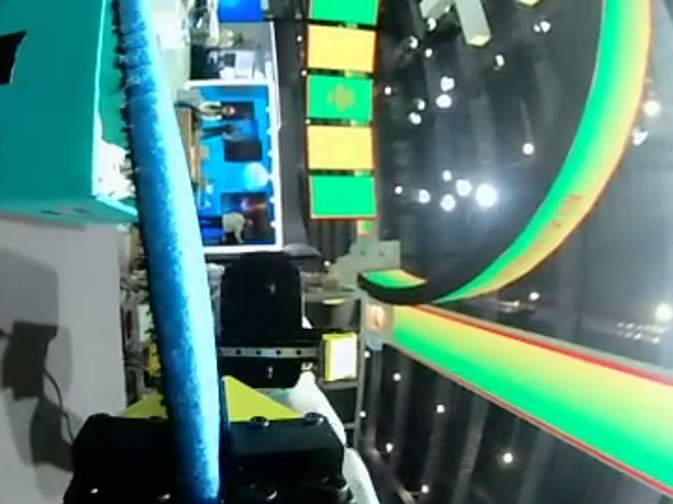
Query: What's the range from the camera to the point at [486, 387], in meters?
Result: 5.28
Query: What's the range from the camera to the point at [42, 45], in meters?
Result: 0.26
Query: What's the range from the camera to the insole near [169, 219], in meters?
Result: 0.06
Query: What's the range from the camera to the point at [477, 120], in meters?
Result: 6.05
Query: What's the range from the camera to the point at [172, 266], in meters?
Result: 0.06
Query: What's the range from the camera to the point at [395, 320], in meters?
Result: 7.31
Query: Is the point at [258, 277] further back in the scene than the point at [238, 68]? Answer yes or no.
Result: No
